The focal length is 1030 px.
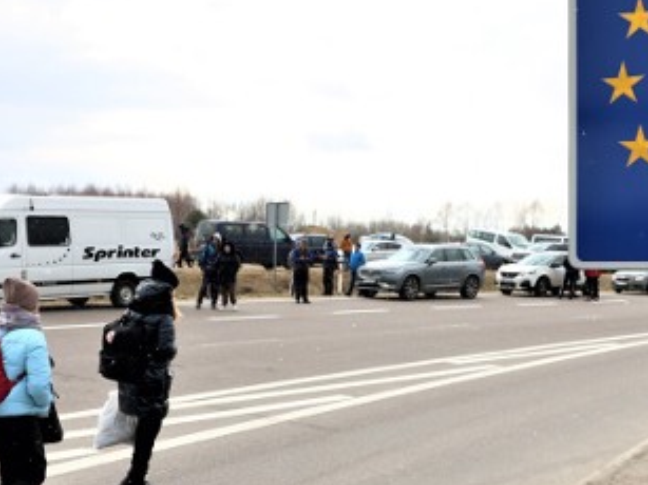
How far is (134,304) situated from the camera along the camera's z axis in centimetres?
754

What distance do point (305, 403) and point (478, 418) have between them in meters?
2.12

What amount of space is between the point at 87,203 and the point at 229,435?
15.7 meters

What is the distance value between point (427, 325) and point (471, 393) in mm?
9852

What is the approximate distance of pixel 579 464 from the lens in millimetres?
9249

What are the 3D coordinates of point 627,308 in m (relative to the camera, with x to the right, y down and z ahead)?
(9.68, 2.12, 32.46)

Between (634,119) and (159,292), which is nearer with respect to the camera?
(634,119)

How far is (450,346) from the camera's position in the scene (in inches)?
764

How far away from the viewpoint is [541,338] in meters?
21.7

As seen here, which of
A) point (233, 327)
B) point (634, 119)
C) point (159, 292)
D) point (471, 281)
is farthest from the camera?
point (471, 281)

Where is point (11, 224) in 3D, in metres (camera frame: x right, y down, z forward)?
(-7.14, -0.40, 23.76)

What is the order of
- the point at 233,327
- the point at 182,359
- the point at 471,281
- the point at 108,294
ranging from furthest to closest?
1. the point at 471,281
2. the point at 108,294
3. the point at 233,327
4. the point at 182,359

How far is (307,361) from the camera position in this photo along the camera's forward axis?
1664cm

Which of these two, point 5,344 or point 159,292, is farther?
point 159,292

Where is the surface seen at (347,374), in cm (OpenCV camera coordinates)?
(35, 196, 1524)

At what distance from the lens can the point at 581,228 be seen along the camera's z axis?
2522 millimetres

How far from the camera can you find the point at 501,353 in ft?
61.1

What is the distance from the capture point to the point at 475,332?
22.5 m

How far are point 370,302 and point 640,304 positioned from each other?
10212 millimetres

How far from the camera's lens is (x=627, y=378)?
15.6 m

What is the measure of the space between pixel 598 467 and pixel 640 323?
1824cm

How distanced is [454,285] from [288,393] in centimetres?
2153
